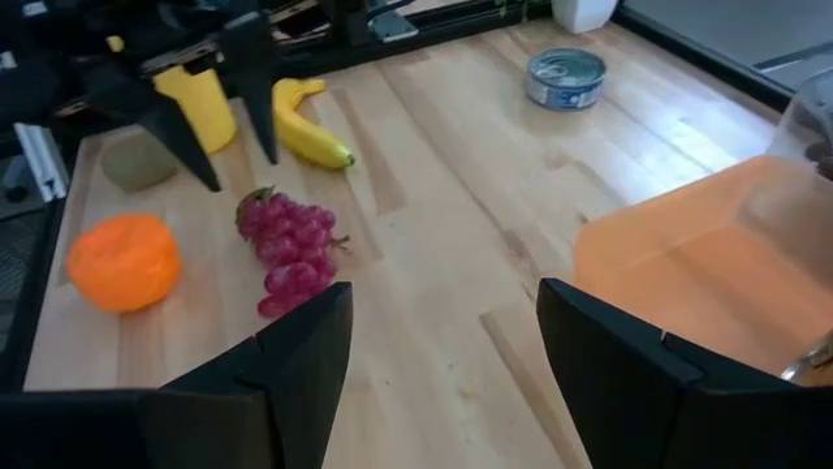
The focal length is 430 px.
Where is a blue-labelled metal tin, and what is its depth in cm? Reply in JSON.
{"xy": [565, 71], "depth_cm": 47.3}
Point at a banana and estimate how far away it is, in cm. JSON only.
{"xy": [307, 141], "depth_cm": 43.0}
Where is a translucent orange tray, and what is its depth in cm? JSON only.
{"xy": [707, 259], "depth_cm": 32.8}
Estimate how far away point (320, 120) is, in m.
0.495
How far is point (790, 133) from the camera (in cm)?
30.9
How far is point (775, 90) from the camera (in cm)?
44.4
